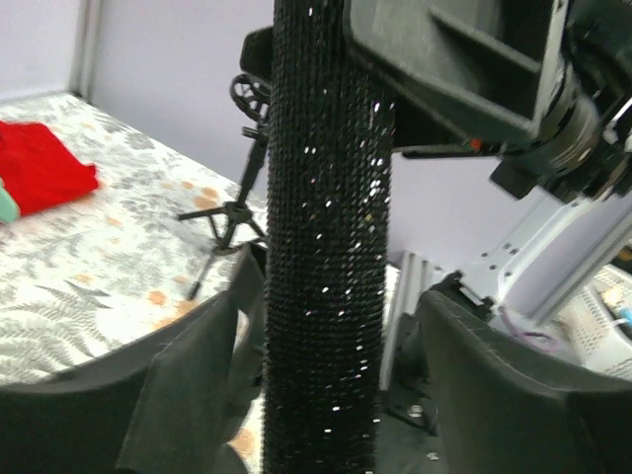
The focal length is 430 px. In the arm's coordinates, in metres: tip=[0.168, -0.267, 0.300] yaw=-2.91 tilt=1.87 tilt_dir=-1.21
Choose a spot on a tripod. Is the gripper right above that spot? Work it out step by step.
Tripod: at (252, 106)
Spot straight below the gripper: (330, 294)
Error right in the image ≈ -0.083 m
Error up in the image ≈ 0.435 m
Image right, in the arm's axes = (cos(yaw), sin(yaw)) = (cos(-2.91), sin(-2.91)) = (-0.973, -0.230)
Image up, in the arm's axes = (-sin(yaw), cos(yaw)) = (0.230, -0.973)
Move = error right * image right + error up * image up = -0.083 * (-0.973, -0.230) + 0.435 * (0.230, -0.973) = (0.181, -0.404) m
New position = tip + move = (0.168, -0.267) + (0.181, -0.404) = (0.349, -0.671) m
Distance to move = sqrt(0.181^2 + (-0.404)^2) = 0.443 m
Lined up (within 0.02 m)? 0.443 >= 0.02, so no
